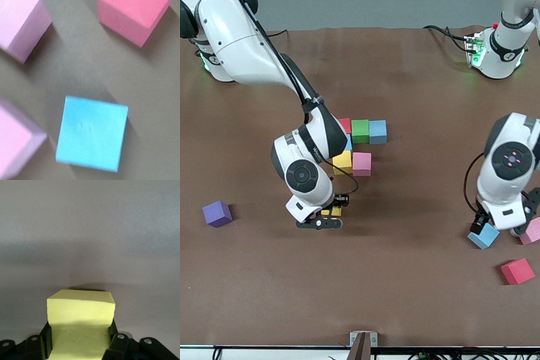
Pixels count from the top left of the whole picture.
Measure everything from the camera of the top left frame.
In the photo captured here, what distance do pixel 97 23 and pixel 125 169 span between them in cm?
17.2

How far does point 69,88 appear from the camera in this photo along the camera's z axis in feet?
1.070

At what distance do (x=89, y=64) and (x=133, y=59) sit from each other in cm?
5.0

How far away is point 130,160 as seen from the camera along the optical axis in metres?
0.309

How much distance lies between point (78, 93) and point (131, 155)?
0.305ft

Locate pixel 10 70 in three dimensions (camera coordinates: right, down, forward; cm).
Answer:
(-9.5, -2.3, 33.4)

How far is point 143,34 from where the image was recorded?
28.4cm

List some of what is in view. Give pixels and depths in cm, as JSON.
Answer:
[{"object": "light blue block", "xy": [92, 134], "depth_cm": 25.8}]

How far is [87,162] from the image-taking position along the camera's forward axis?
0.254 meters

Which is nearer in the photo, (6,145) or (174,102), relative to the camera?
(6,145)

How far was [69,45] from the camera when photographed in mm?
333

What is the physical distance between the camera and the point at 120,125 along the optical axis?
257 mm

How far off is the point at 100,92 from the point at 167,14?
0.118 meters

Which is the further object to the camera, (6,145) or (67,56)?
(67,56)

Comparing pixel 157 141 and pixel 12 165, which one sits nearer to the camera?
pixel 12 165

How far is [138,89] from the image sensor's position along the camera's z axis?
320 millimetres

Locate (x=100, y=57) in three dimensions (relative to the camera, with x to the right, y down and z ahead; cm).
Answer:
(1.2, -3.7, 32.9)

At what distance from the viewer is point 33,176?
1.031 feet
